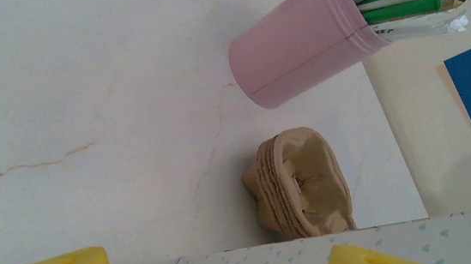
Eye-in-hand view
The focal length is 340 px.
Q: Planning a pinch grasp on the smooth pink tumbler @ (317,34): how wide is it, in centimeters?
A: Around 9.6 cm
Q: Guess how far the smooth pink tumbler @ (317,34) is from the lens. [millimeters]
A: Around 333 mm
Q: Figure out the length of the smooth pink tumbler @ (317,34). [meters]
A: Around 0.154 m
